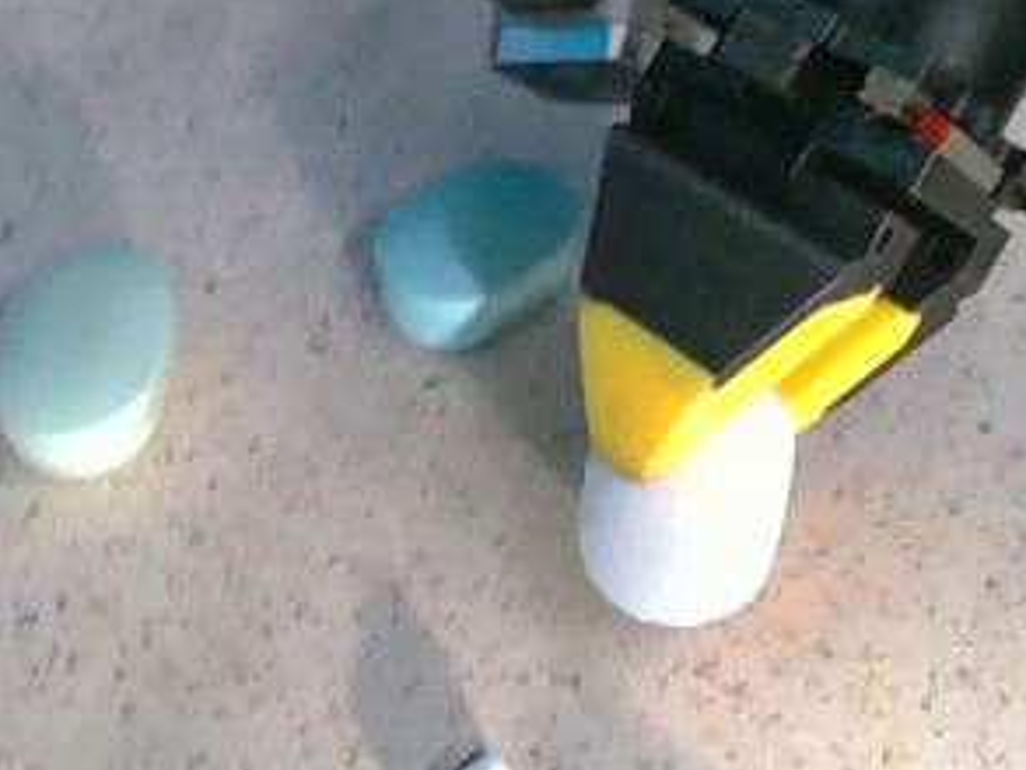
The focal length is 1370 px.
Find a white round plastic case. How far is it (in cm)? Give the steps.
Pixel: (688, 516)
Endpoints: (582, 557), (789, 494)
Size in pixels = √((789 - 582)² + (557 - 494)²) = 216 px
Actual size ≈ 4.7 cm
Distance = focal length × actual size / size in pixels = 1370 × 4.7 / 216 = 29.8 cm
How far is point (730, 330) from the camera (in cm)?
25.9
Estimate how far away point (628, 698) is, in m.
0.297
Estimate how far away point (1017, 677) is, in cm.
30.6
